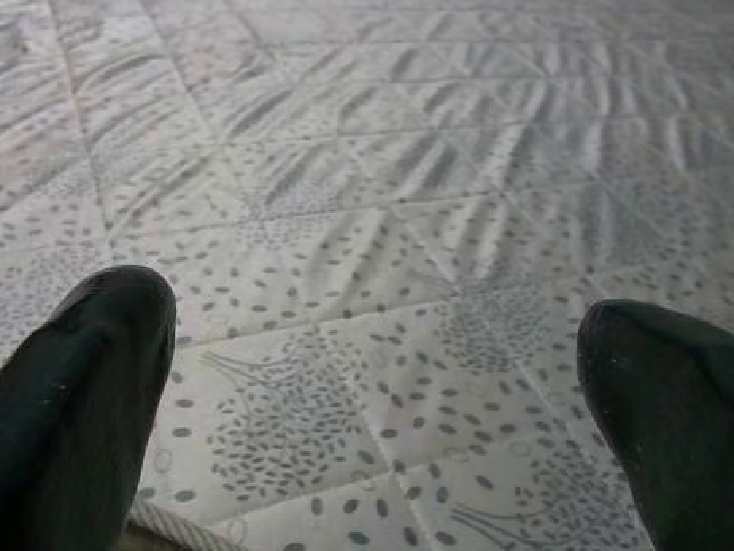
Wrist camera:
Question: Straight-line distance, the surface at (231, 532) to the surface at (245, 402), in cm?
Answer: Around 6.6 cm.

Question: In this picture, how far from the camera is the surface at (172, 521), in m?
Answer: Approximately 0.264 m.

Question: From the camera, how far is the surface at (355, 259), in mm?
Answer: Roughly 411 mm.

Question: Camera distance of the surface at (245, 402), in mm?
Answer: Close to 315 mm.

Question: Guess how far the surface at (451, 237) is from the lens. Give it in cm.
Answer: The depth is 44.5 cm.

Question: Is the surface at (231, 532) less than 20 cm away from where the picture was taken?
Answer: Nope

